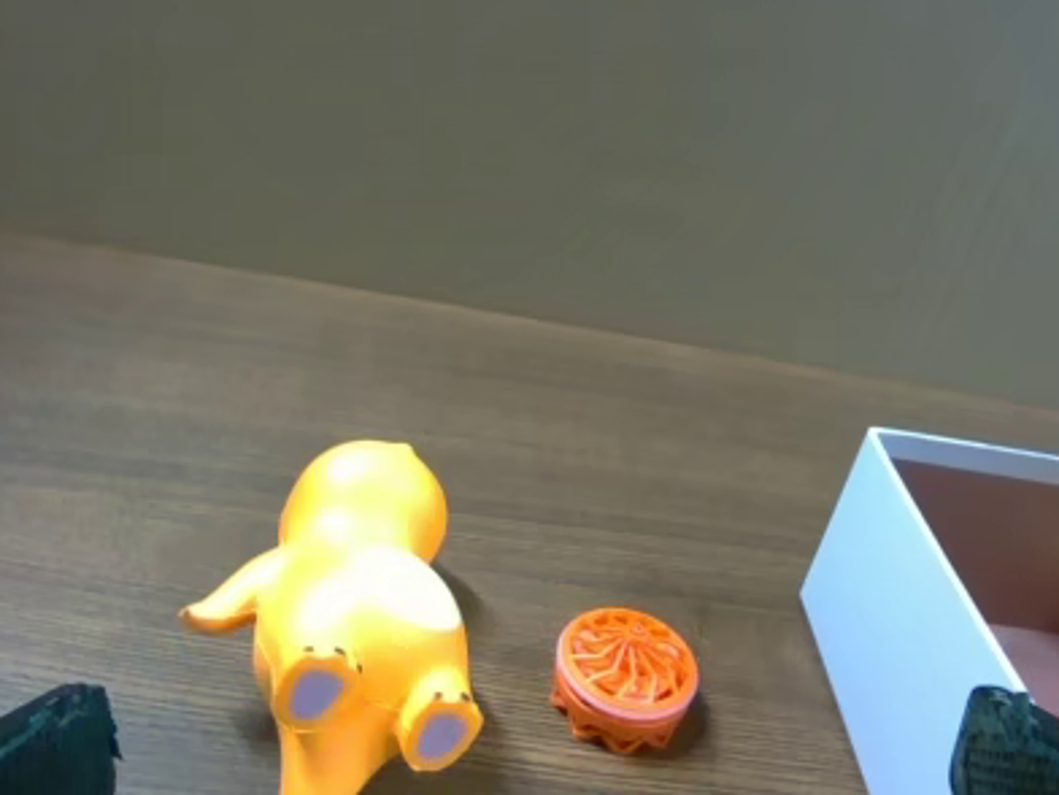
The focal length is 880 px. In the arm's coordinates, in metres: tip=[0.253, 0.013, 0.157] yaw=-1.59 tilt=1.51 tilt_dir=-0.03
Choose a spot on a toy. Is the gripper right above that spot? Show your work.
Toy: pixel (341, 596)
Going straight down, the gripper lands: below the picture
Offset right in the picture ≈ -0.040 m
Offset up in the picture ≈ 0.127 m
Picture right, in the arm's axes = (cos(yaw), sin(yaw)) = (cos(-1.59), sin(-1.59)) = (-0.019, -1.000)
Picture up, in the arm's axes = (-sin(yaw), cos(yaw)) = (1.000, -0.019)
Move = offset right × picture right + offset up × picture up = -0.040 × (-0.019, -1.000) + 0.127 × (1.000, -0.019) = (0.128, 0.038) m
New position = tip + move = (0.253, 0.013) + (0.128, 0.038) = (0.381, 0.051) m
Distance to move = √(0.128² + 0.038²) = 0.134 m
Lined up (within 0.02 m)? 0.134 ≥ 0.02, so no
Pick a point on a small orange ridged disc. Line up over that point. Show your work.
Small orange ridged disc: pixel (625, 690)
Going straight down, the gripper lands: below the picture
Offset right in the picture ≈ 0.056 m
Offset up in the picture ≈ 0.153 m
Picture right, in the arm's axes = (cos(yaw), sin(yaw)) = (cos(-1.59), sin(-1.59)) = (-0.019, -1.000)
Picture up, in the arm's axes = (-sin(yaw), cos(yaw)) = (1.000, -0.019)
Move = offset right × picture right + offset up × picture up = 0.056 × (-0.019, -1.000) + 0.153 × (1.000, -0.019) = (0.152, -0.059) m
New position = tip + move = (0.253, 0.013) + (0.152, -0.059) = (0.405, -0.046) m
Distance to move = √(0.152² + (-0.059)²) = 0.163 m
Lined up already (within 0.02 m)? 0.163 ≥ 0.02, so no
